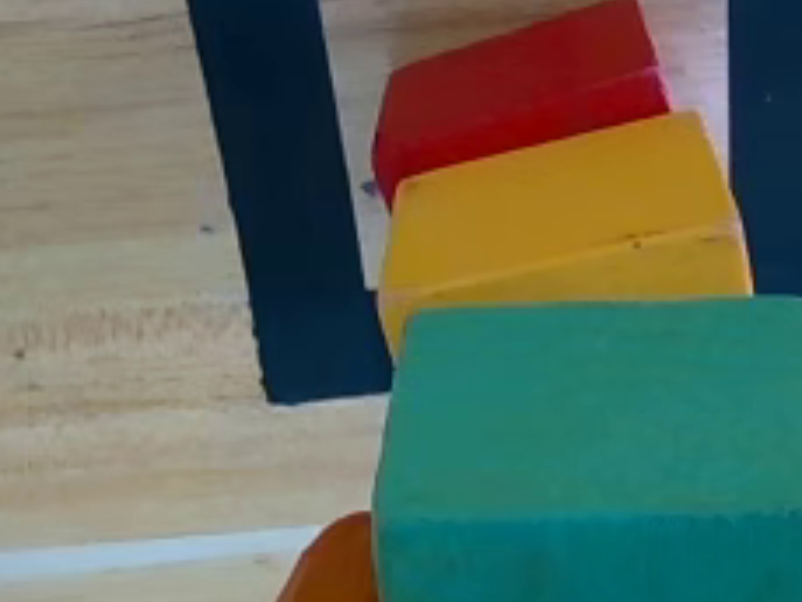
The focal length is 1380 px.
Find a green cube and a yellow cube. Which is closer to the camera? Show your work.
Green cube: at (628, 495), depth ≈ 11.3 cm
Yellow cube: at (607, 215), depth ≈ 15.7 cm
Comparison: 11.3 < 15.7
Closer: green cube
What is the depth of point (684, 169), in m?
0.16
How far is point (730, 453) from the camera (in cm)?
11.8
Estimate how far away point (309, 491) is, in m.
0.26
